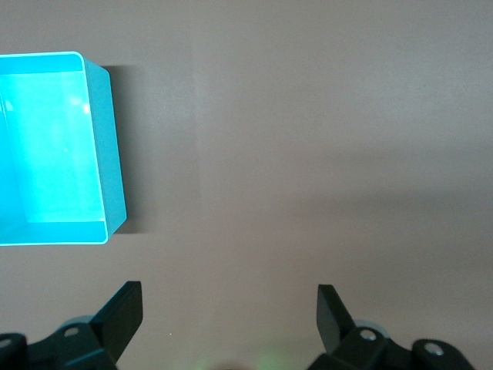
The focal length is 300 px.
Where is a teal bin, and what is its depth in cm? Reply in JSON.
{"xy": [62, 188], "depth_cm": 61.4}
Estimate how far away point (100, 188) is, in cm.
50.7
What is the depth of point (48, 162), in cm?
60.3
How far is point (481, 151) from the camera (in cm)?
56.8
